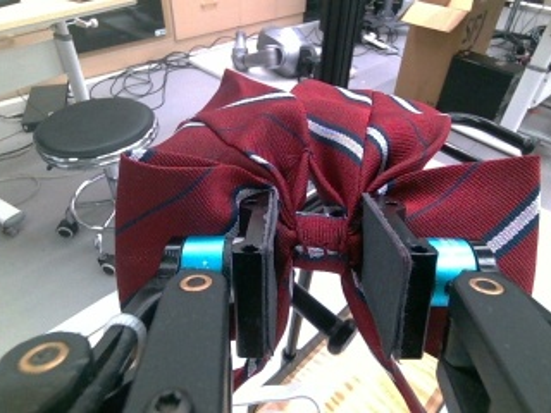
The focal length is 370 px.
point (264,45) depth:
7.2 ft
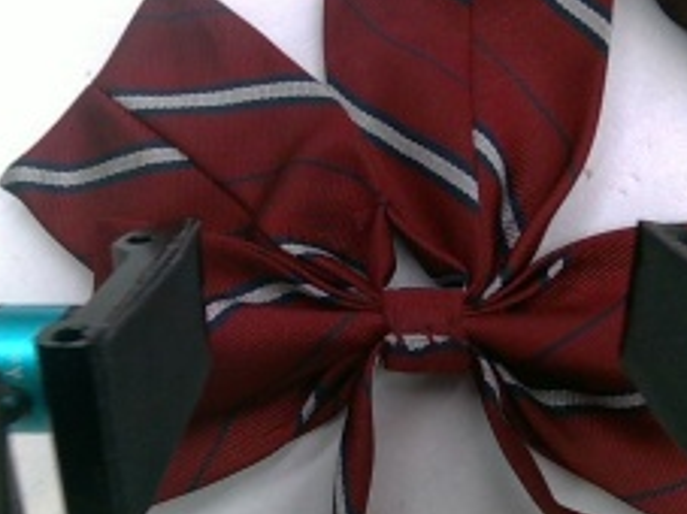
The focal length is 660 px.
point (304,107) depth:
0.4 ft
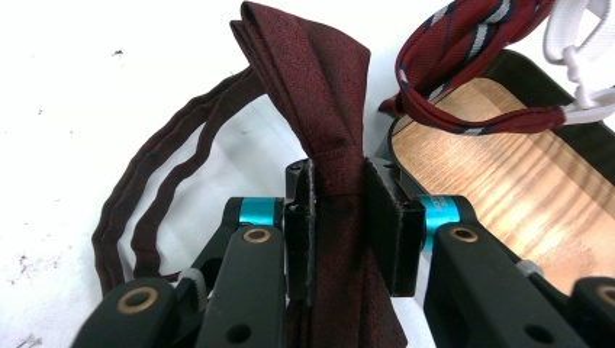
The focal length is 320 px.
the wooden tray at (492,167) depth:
0.5 ft
